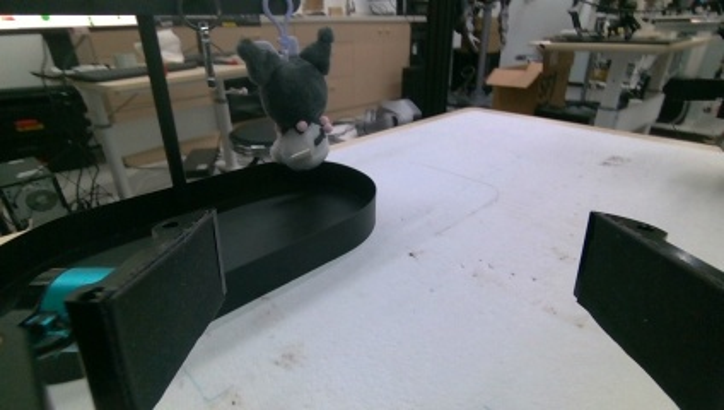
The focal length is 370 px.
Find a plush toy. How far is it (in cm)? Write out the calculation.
Position in the image: (291, 81)
Edge pixels: (287, 59), (303, 167)
Size in the image = √((303 − 287)² + (167 − 59)²) = 109 px
Real size ≈ 9.8 cm
Depth = focal length × real size / size in the image = 370 × 9.8 / 109 = 33.3 cm
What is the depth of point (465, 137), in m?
0.57
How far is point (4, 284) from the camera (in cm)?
25.5
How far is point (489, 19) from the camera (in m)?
3.38
